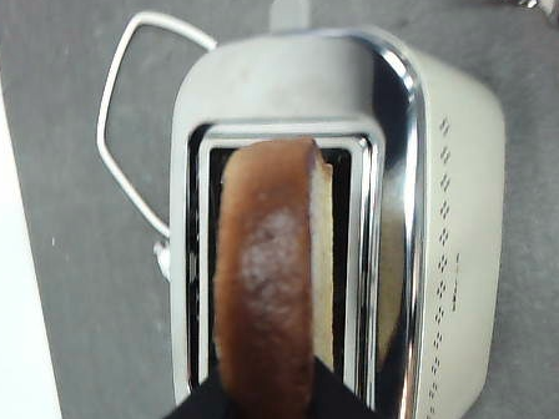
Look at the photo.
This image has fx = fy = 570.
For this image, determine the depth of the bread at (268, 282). Roughly 3.6 in.
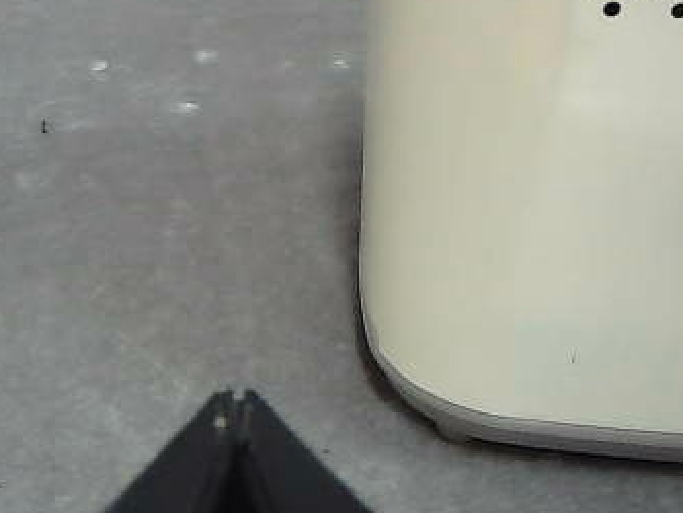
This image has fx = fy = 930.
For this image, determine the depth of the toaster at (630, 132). Roughly 8.6 in.
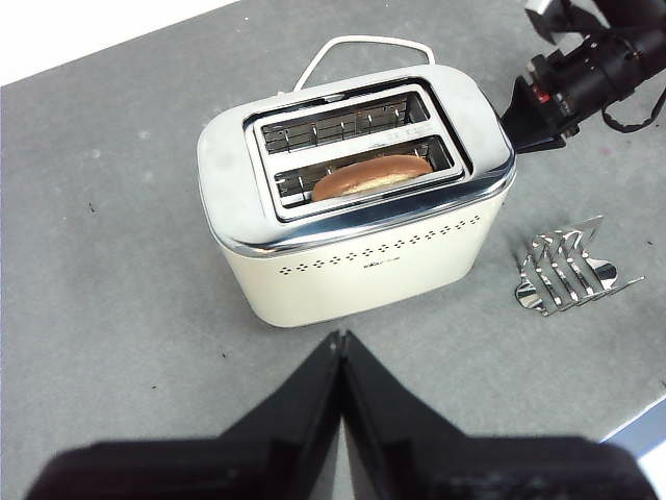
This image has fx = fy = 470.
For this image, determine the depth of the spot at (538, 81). Roughly 19.2 in.
